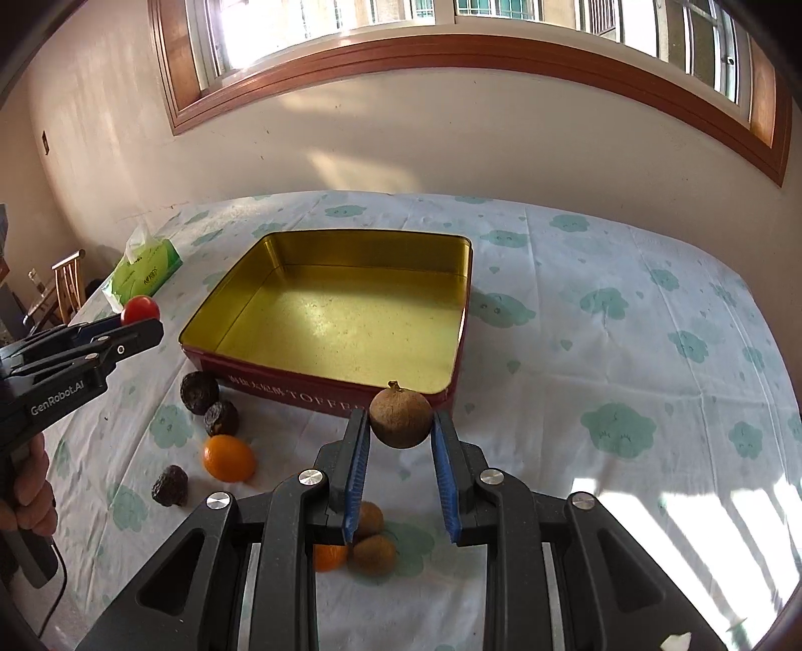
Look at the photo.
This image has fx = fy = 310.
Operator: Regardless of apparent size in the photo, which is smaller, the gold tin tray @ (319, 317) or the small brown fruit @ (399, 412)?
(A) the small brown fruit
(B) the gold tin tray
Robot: (A) the small brown fruit
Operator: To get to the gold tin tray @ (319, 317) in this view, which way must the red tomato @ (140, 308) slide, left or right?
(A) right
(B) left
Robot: (A) right
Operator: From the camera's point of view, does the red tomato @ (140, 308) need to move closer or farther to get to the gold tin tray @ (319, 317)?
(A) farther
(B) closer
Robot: (A) farther
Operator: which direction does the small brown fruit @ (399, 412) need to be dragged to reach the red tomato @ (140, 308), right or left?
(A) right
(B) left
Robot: (B) left
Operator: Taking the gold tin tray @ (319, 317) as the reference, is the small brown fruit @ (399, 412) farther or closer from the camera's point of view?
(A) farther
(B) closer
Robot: (B) closer
